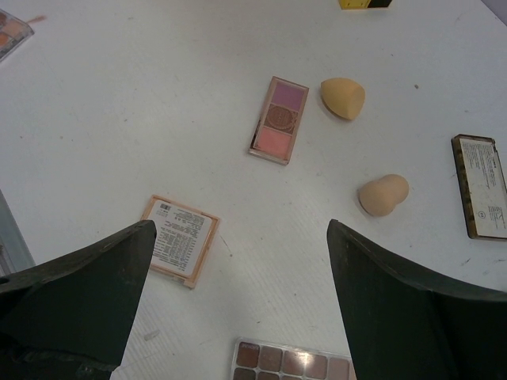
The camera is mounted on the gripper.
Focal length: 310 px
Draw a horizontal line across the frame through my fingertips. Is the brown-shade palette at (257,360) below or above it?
below

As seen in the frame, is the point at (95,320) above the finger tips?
no

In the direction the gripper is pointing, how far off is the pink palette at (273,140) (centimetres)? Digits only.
18.4

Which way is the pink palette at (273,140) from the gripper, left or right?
right

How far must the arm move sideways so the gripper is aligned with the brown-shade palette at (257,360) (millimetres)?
right 10

